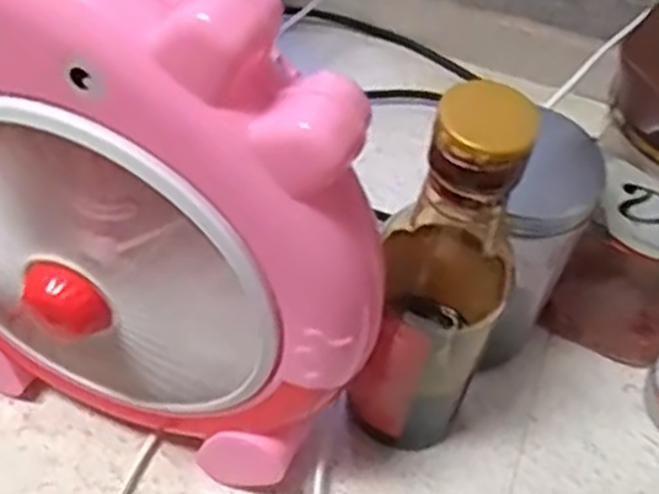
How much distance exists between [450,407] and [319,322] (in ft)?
0.48

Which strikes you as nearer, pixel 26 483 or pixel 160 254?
pixel 160 254

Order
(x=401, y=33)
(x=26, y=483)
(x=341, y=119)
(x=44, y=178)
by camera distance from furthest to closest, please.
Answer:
(x=401, y=33)
(x=26, y=483)
(x=44, y=178)
(x=341, y=119)

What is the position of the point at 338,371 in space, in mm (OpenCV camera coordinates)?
(4, 55, 372)

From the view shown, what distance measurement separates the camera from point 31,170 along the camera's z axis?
1.159 feet

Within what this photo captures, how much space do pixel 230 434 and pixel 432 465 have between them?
127mm

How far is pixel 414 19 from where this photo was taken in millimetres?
708

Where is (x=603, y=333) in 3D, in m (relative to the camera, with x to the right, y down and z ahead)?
(0.172, 0.055, 0.531)

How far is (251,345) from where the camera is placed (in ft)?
1.20

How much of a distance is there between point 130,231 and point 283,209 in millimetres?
88

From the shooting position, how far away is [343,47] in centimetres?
72.4

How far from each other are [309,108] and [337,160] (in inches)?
0.81

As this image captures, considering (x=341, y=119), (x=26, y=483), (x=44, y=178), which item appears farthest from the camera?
(x=26, y=483)

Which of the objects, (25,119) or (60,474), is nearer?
(25,119)

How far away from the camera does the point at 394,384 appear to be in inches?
17.27

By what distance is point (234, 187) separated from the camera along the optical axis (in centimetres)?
31.5

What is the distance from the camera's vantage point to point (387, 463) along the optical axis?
0.49 meters

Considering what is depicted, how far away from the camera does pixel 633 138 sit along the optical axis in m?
0.44

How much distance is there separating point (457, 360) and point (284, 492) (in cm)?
13.3

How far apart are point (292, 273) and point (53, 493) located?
22.5 cm

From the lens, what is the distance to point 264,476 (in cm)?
43.8

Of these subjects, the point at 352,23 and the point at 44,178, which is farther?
the point at 352,23

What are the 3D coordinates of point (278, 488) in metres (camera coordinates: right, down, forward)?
(-0.029, 0.136, 0.470)
